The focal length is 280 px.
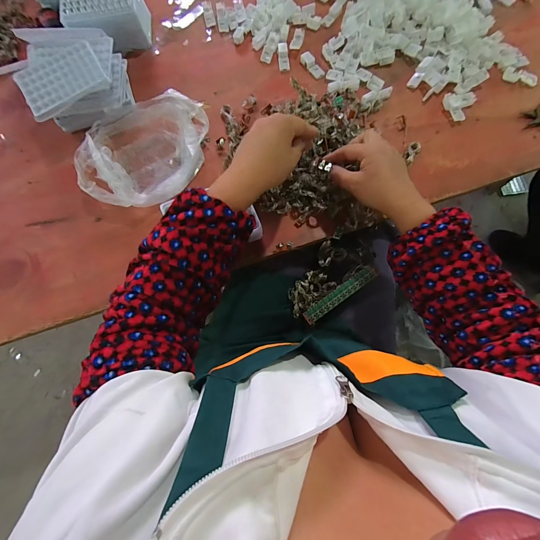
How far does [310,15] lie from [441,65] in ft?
0.866

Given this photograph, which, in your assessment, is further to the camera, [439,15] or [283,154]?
[439,15]

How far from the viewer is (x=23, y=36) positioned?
17.73 inches

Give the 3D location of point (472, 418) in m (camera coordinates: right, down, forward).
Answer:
(0.159, 0.117, 0.222)

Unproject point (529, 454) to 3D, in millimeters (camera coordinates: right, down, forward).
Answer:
(179, 127, 195)

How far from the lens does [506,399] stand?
0.803 ft

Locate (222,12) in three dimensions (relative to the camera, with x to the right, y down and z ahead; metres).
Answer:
(-0.093, -0.503, 0.552)

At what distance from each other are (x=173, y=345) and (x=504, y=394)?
301 millimetres

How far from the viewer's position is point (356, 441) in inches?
9.71

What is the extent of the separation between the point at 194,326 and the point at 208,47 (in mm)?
542

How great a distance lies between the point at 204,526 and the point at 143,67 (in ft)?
2.237

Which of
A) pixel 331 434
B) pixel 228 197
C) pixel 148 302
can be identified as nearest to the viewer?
pixel 331 434

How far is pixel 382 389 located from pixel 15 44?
2.795 ft

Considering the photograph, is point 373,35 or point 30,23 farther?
point 30,23

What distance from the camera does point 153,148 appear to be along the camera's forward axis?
0.487 metres

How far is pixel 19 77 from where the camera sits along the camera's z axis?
0.428 m

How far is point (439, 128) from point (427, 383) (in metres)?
0.434

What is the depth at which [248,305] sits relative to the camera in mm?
461

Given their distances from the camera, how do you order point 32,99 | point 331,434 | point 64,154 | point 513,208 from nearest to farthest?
point 331,434 < point 32,99 < point 64,154 < point 513,208

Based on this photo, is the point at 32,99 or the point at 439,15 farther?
the point at 439,15

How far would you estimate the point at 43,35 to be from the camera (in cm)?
45.1

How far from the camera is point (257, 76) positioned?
1.725ft

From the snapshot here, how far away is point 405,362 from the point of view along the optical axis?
0.951 ft
